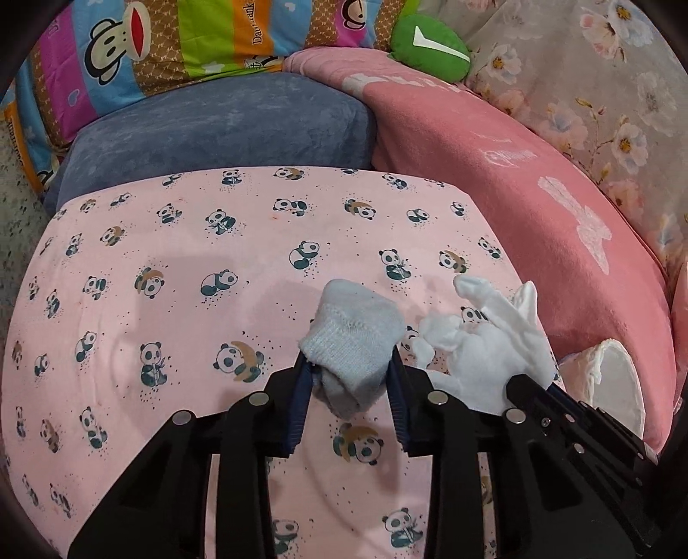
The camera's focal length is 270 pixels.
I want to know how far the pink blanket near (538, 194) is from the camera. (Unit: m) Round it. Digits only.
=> 0.35
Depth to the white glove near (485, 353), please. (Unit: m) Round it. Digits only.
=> 0.14
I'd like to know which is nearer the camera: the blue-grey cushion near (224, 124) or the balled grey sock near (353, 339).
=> balled grey sock
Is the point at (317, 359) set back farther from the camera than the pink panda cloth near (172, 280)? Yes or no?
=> no
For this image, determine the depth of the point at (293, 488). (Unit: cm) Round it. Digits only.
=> 13
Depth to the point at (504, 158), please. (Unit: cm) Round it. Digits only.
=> 39
